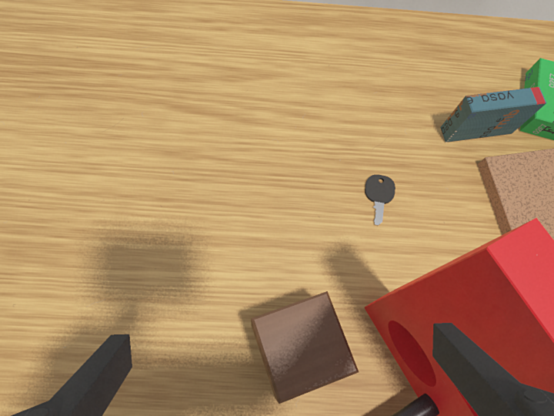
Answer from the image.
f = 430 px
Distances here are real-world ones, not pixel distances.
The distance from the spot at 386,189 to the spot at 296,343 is 143mm.
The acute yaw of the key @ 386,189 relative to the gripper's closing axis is 78°.
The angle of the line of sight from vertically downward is 20°.
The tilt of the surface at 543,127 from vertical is 0°.
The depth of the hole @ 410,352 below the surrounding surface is 13mm.
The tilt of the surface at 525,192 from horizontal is 0°.
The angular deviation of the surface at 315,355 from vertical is 90°.
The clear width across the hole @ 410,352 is 42mm.
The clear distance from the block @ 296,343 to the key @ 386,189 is 71mm.
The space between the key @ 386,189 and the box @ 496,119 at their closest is 58mm.
